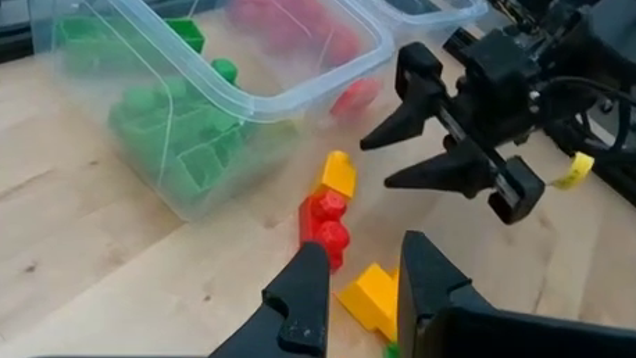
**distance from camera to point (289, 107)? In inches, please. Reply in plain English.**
That's 9.8in.

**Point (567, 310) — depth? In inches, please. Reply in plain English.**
Its depth is about 19.7in.

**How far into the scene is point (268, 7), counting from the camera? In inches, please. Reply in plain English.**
It's roughly 17.2in from the lens.

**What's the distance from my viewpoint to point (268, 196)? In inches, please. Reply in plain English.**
I'd estimate 15.8in.

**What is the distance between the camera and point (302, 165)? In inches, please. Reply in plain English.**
About 17.4in.

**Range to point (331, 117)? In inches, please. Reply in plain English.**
Close to 20.2in.

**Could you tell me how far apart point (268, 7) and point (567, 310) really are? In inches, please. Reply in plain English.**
About 17.4in apart.

